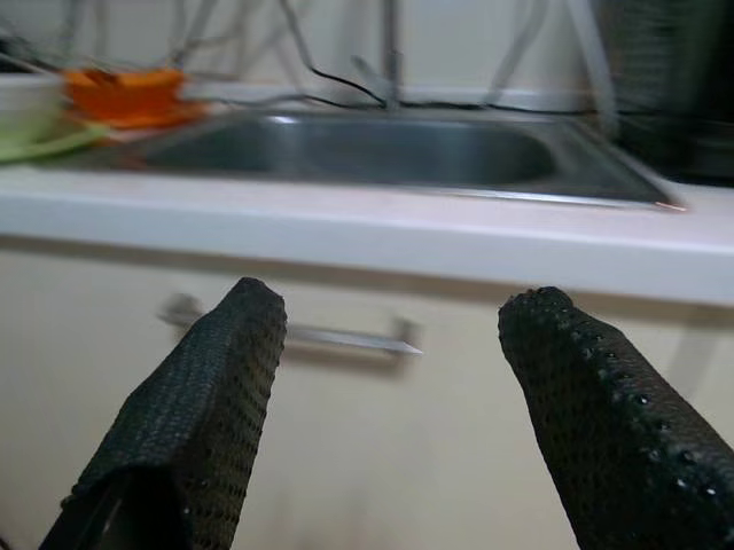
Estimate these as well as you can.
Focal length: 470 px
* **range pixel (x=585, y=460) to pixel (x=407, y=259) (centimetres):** 26.4
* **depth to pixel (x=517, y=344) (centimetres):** 9.7
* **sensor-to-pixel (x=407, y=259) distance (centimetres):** 33.1
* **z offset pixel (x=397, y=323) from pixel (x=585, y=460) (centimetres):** 29.1
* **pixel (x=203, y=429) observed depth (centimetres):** 6.1
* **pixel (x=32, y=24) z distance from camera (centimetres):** 87.5
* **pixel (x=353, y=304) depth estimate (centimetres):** 35.7
